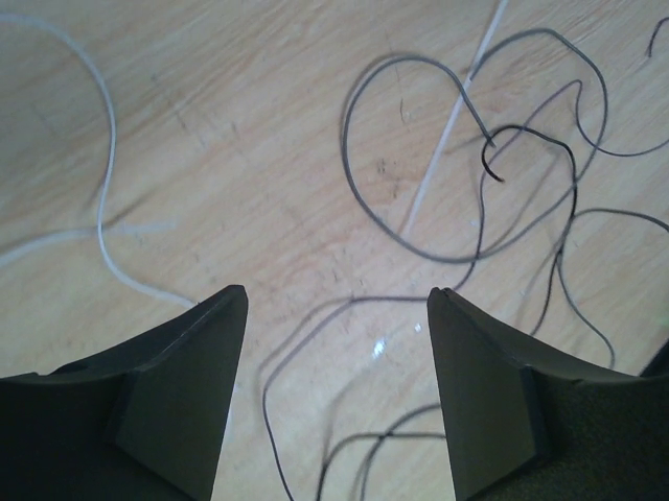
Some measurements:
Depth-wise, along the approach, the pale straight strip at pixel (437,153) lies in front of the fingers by 16.6 centimetres.
